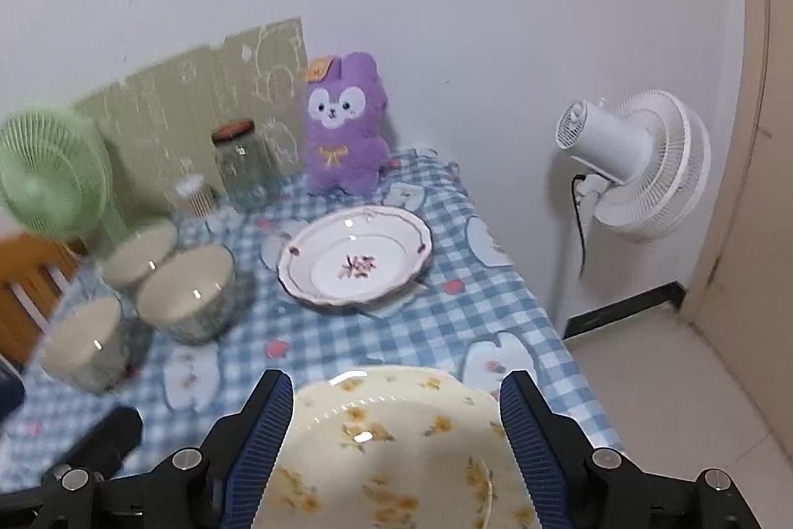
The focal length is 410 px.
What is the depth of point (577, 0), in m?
0.579
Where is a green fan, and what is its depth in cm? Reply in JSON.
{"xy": [60, 186], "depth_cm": 39.1}
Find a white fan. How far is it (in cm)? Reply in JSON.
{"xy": [648, 153], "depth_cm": 56.7}
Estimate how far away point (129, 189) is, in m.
0.634
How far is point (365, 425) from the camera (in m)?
0.292
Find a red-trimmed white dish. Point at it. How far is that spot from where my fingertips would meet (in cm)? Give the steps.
Where the fingertips would meet: at (398, 387), depth: about 12.9 cm
Red-trimmed white dish: at (359, 254), depth: about 48.8 cm
Forward = object depth - fingertip depth = 48.8 - 12.9 = 35.9 cm
Right of the fingertips: about -4.4 cm
Down from the fingertips: about -6.2 cm
Distance = sqrt(forward^2 + right^2 + down^2) = sqrt(35.9^2 + (-4.4)^2 + (-6.2)^2) = 36.7 cm
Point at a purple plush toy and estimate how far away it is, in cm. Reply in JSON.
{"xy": [345, 150], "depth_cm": 57.4}
